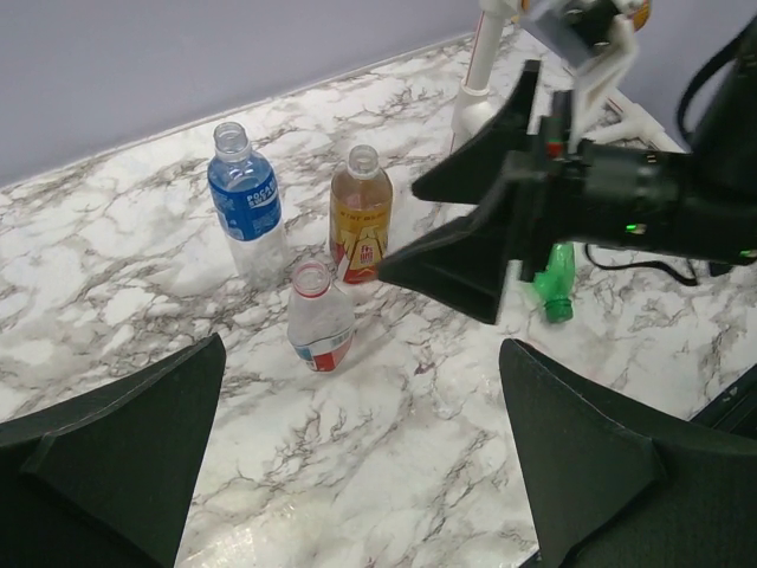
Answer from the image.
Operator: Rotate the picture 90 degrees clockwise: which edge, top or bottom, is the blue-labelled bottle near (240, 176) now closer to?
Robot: top
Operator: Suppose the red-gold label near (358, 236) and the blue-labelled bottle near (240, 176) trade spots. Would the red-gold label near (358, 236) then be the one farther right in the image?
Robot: no
